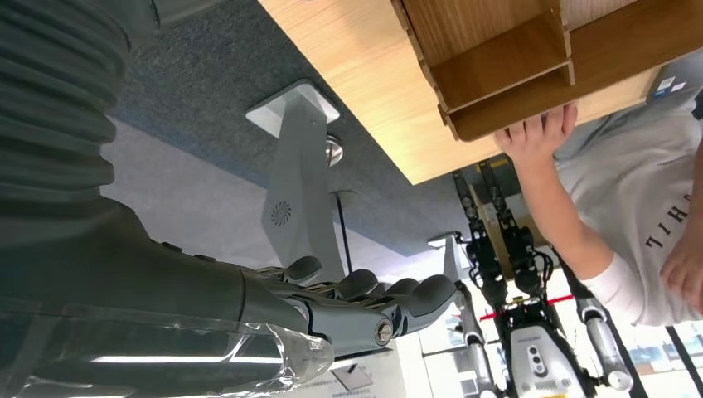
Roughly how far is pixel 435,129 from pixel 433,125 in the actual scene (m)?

Estimated: 0.012m.

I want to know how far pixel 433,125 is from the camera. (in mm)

Around 519mm.

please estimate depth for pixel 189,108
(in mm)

1444mm from the camera.

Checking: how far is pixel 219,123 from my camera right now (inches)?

61.4in.

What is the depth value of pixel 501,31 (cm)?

I'd say 29.1cm.

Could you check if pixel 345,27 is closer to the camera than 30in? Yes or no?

yes

